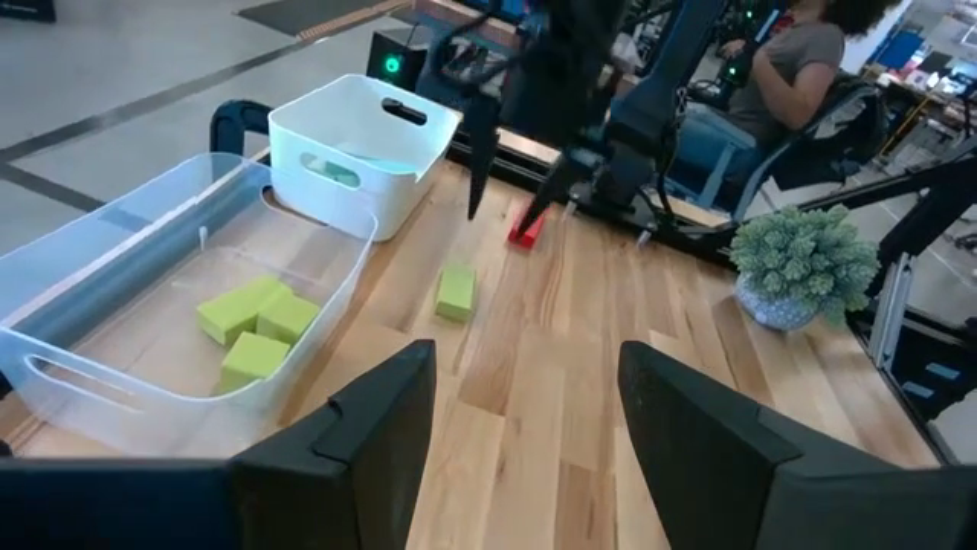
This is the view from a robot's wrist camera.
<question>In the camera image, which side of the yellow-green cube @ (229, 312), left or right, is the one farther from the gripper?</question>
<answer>left</answer>
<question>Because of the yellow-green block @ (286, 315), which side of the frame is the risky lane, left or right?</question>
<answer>left</answer>
